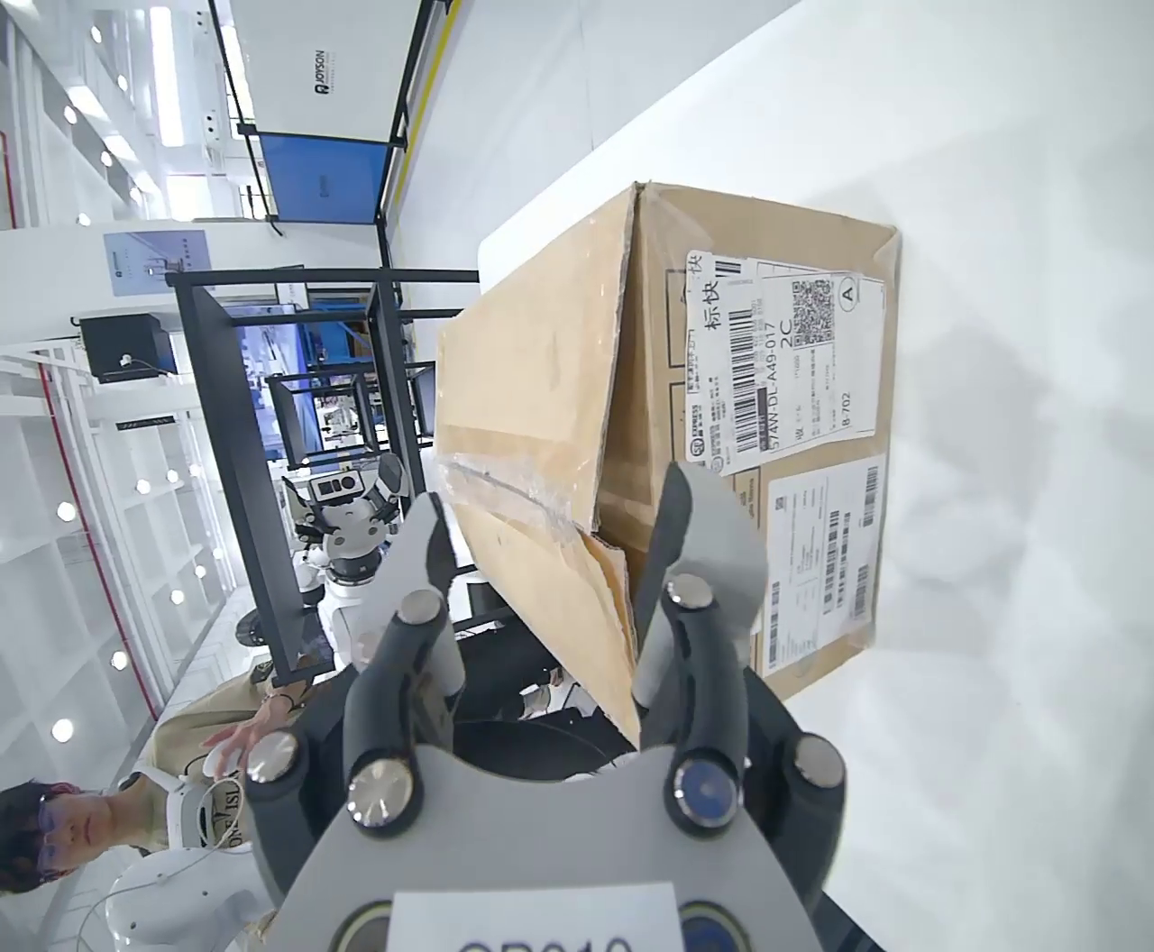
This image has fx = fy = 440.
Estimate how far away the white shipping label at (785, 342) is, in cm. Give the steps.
Physical span ≈ 8.3 cm
Endpoints: (785, 264), (785, 456)
Span in the image = 456 - 264 = 192 px
Depth = focal length × physical span / span in the image = 440 × 8.3 / 192 = 19.0 cm
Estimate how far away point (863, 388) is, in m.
0.213
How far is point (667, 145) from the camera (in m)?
0.333
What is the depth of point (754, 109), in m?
0.262
